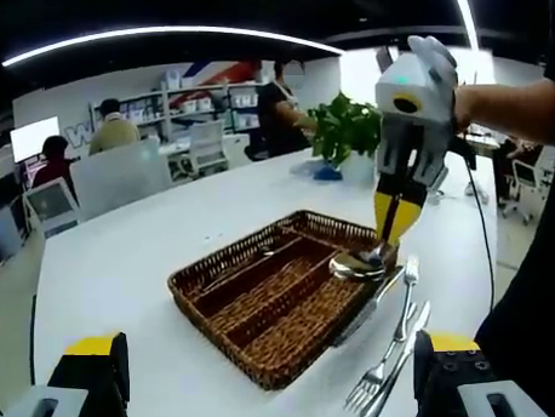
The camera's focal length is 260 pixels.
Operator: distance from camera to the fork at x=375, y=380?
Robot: about 9.4 inches
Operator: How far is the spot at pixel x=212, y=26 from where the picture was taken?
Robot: about 141.7 inches
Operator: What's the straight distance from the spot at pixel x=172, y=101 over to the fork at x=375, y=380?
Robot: about 202.5 inches
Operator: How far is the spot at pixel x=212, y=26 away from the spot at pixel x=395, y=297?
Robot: about 191.9 inches
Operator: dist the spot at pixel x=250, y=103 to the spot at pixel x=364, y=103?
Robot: about 183.6 inches
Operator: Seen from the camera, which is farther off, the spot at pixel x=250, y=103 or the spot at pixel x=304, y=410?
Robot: the spot at pixel x=250, y=103
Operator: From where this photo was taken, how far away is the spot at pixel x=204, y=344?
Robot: about 12.2 inches
